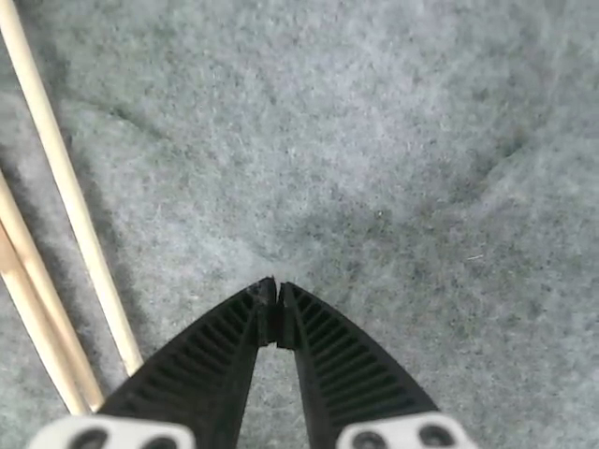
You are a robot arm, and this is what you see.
Quick one: depth of the point at column 26, row 91 in centimeters? No need to be exact.
=> 13 cm
Estimate depth: the point at column 395, row 340. Use centimeters. No need to be exact.
=> 15 cm
is the camera less than 20 cm away from the point at column 287, row 78
Yes or no?
=> Yes
What's the range from the camera to the point at column 156, row 333 in centimeters? No need to be exact.
=> 15 cm
distance camera the point at column 368, row 319
Use centimeters. No need to be exact.
=> 15 cm
How far would I have to move to get from the point at column 368, row 319 to the point at column 26, row 91 in a straight line in centimeters? No need to be exact.
=> 13 cm
From the viewpoint of this shot, is the point at column 267, row 224 under 30 cm away? Yes or no?
=> Yes
From where this photo was taken, how far away is the point at column 444, row 69 in centimeters? No need to be exact.
=> 14 cm
